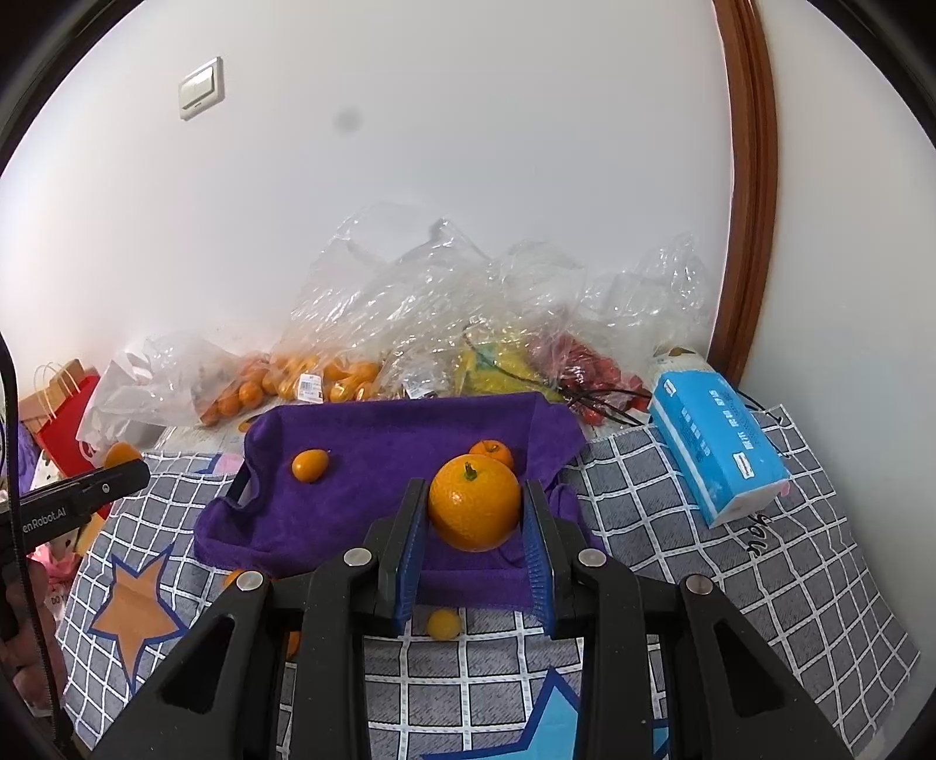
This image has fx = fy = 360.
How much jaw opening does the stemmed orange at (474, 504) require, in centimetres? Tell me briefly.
To fit around the stemmed orange at (474, 504), the fingers should spread 2.8 centimetres.
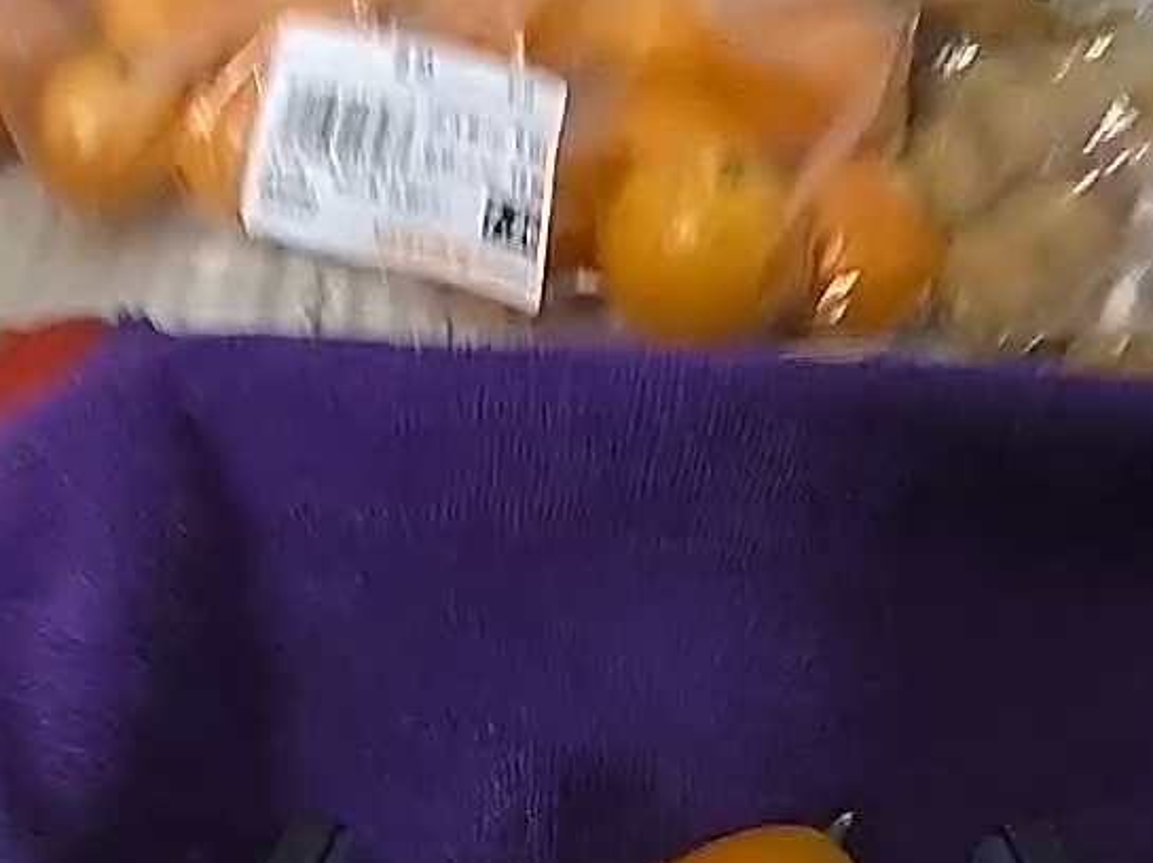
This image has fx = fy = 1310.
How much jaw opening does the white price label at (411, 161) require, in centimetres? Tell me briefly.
To fit around the white price label at (411, 161), the fingers should spread 3.8 centimetres.
